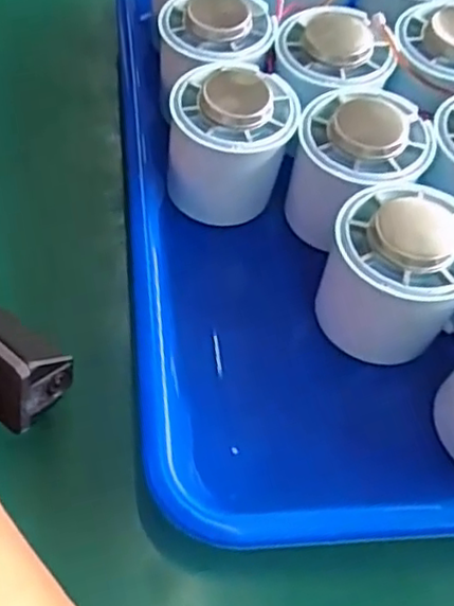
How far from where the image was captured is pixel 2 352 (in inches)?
8.88

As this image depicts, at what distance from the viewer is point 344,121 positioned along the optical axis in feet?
0.96

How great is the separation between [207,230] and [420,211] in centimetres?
9.9

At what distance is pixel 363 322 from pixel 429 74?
122 millimetres

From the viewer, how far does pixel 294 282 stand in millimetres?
319

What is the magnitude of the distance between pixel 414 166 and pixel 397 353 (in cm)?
7.6

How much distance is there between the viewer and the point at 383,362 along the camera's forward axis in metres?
0.30

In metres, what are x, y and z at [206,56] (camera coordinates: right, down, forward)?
(-0.010, -0.111, 0.313)

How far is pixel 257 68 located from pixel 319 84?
0.092 ft

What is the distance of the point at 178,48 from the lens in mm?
317

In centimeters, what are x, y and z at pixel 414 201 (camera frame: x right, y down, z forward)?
(6.9, -3.8, 27.3)

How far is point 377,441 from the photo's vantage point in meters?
0.28

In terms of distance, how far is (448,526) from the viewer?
241mm

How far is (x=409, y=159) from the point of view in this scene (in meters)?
0.29

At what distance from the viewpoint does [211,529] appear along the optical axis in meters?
0.23

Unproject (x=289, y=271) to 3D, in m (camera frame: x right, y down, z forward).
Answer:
(0.027, -0.014, 0.322)
